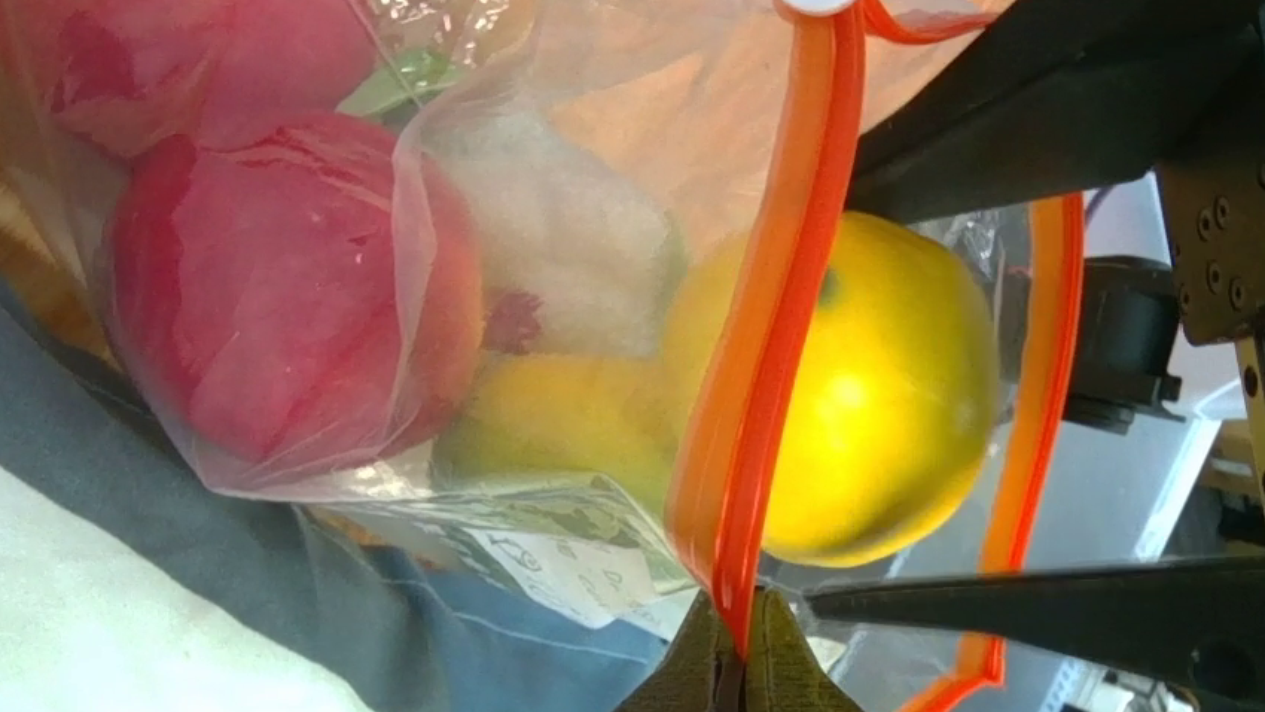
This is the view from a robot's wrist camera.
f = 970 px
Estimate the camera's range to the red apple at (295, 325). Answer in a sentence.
Seen from the camera, the red apple at (295, 325) lies at a depth of 17.1 cm.
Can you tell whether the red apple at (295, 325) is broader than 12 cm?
No
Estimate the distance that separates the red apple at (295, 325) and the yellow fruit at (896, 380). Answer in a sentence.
Going straight from the red apple at (295, 325) to the yellow fruit at (896, 380) covers 10.6 cm.
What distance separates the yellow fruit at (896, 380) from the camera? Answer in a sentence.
As far as I can tell, the yellow fruit at (896, 380) is 16.3 cm from the camera.
